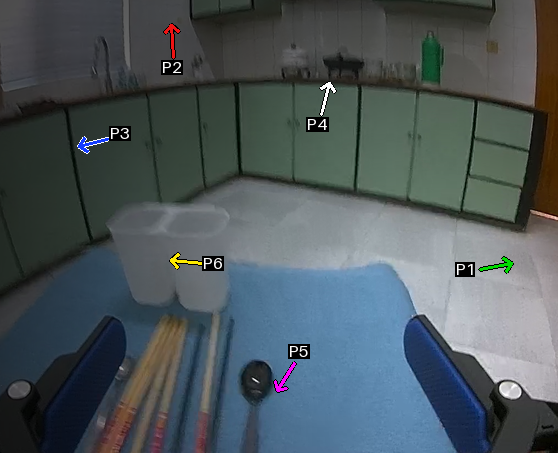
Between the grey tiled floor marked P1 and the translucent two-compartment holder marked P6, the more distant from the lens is the grey tiled floor.
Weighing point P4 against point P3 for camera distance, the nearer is point P3.
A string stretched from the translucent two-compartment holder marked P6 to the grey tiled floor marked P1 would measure 1.733 m.
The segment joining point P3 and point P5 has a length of 1.563 m.
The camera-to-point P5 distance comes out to 0.325 m.
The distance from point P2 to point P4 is 1.417 m.
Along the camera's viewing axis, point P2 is 2.291 m out.
